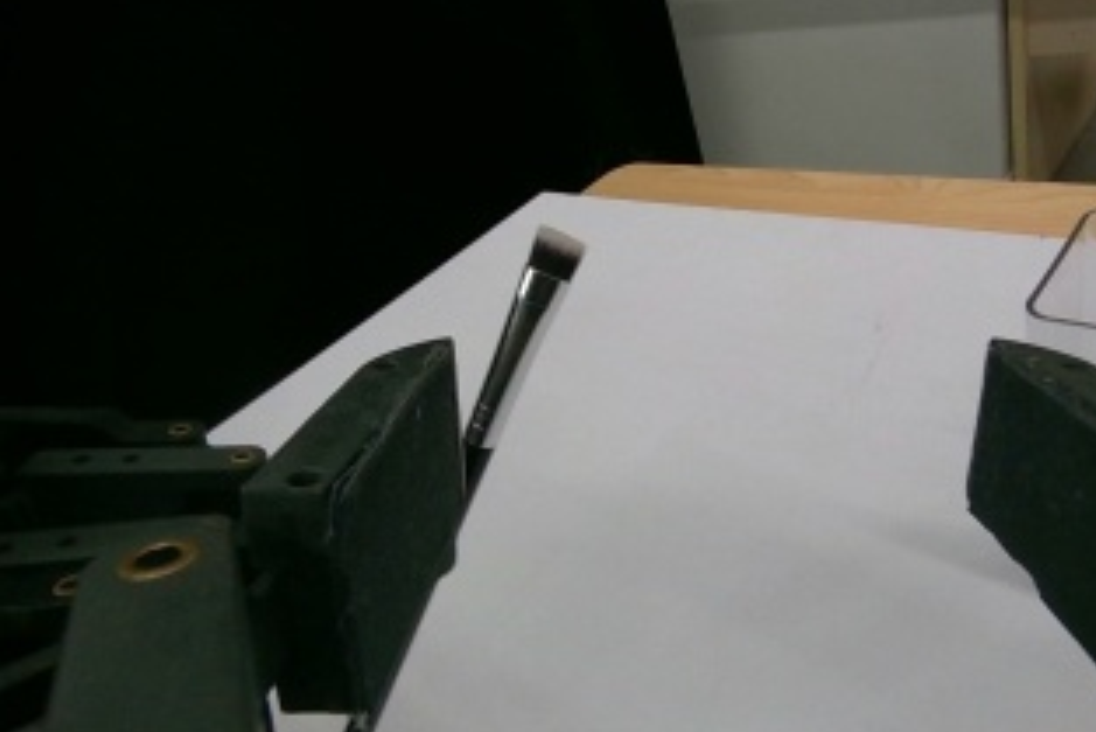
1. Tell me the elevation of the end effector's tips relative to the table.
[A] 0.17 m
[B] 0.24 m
[A] 0.17 m
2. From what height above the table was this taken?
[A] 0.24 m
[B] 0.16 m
[A] 0.24 m
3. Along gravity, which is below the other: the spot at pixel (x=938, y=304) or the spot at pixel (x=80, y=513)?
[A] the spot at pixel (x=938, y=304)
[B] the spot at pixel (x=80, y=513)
[A] the spot at pixel (x=938, y=304)
